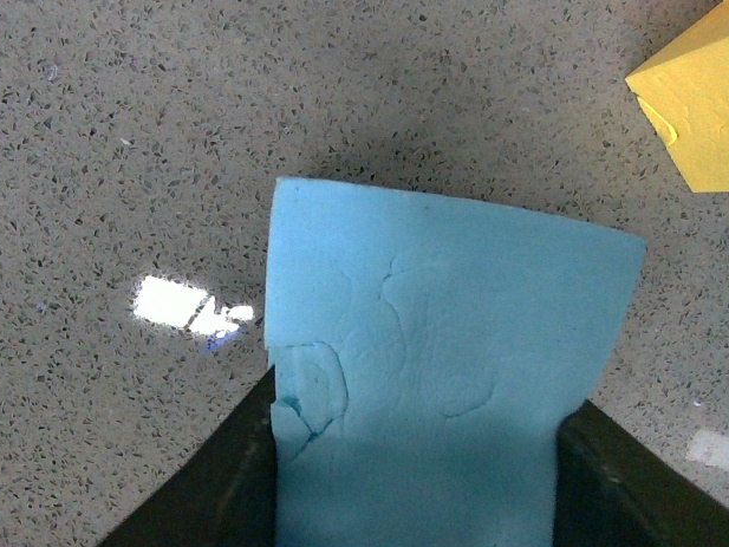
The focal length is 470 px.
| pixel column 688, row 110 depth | 0.177 m |
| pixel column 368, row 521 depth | 0.075 m |
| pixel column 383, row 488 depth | 0.075 m |
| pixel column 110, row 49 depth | 0.167 m |
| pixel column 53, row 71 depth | 0.165 m |
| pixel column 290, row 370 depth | 0.074 m |
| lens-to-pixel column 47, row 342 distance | 0.177 m |
